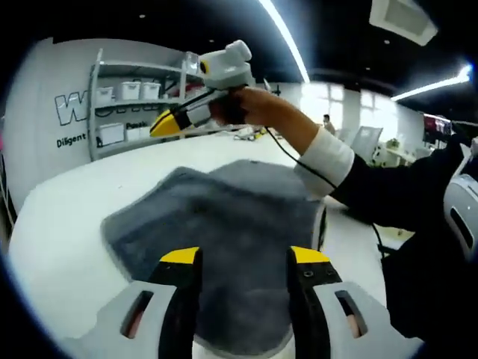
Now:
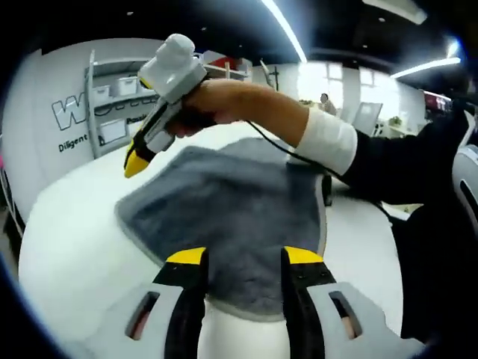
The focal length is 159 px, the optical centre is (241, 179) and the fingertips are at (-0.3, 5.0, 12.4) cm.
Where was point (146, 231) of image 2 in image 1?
[131, 258]
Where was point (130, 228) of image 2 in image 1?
[114, 251]
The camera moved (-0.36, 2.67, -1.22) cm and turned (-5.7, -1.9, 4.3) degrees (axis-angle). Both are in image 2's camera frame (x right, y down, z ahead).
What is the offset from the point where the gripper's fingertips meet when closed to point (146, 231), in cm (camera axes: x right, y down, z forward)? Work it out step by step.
Same point in image 1: (131, 258)
Lens distortion: too large to triangulate
Estimated depth ≈ 17.7 cm
Right of the camera ≈ -12.7 cm
Down from the camera ≈ 7.0 cm
Offset = (right, down, depth) - fingertips = (-12.7, 7.0, 17.7) - (-0.3, 5.0, 12.4) = (-12.4, 2.0, 5.3) cm
Between the fingers? no
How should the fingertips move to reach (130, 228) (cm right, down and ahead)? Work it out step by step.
Same point in image 1: (114, 251)
Lens distortion: too large to triangulate
Estimated depth ≈ 18.0 cm
Right of the camera ≈ -16.1 cm
Down from the camera ≈ 7.1 cm
Offset = (right, down, depth) - fingertips = (-16.1, 7.1, 18.0) - (-0.3, 5.0, 12.4) = (-15.8, 2.1, 5.6) cm
Between the fingers? no
